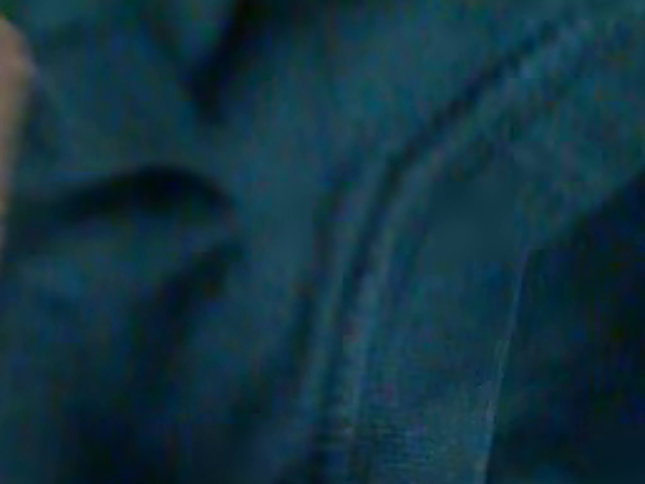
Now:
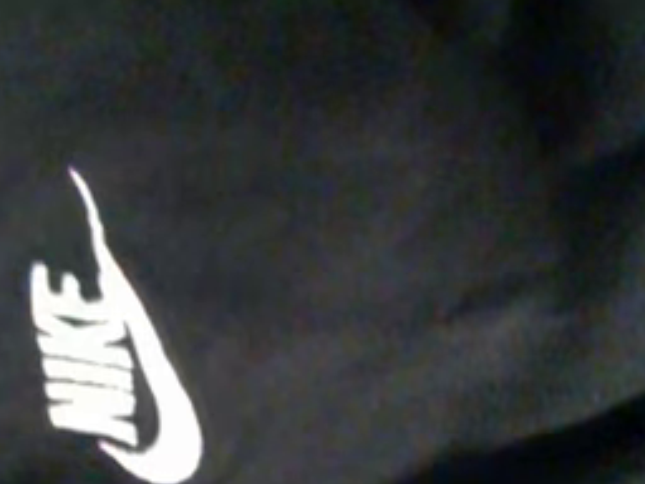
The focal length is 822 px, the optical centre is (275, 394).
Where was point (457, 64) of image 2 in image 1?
out of view
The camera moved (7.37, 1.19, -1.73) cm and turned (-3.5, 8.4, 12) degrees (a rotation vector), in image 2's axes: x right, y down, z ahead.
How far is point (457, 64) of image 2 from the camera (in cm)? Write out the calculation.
Match in image 1: out of view, so can't triangulate
Depth by eye ≈ 13.1 cm
